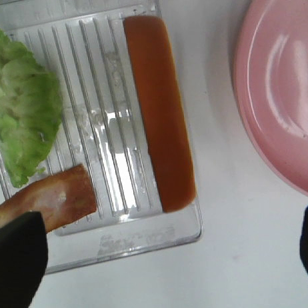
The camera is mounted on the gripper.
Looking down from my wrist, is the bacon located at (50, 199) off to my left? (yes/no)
Yes.
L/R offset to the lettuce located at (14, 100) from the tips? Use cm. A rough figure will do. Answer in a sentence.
Taken left-right from the claw, the lettuce located at (14, 100) is located 12 cm to the left.
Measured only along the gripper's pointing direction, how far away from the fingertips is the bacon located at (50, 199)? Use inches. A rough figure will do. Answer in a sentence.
The bacon located at (50, 199) lies ahead of the gripper tips, along the gripper axis, by 5 in.
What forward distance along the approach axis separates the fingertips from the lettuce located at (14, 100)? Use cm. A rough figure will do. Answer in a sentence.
To be level with the lettuce located at (14, 100), the gripper must still advance 14 cm.
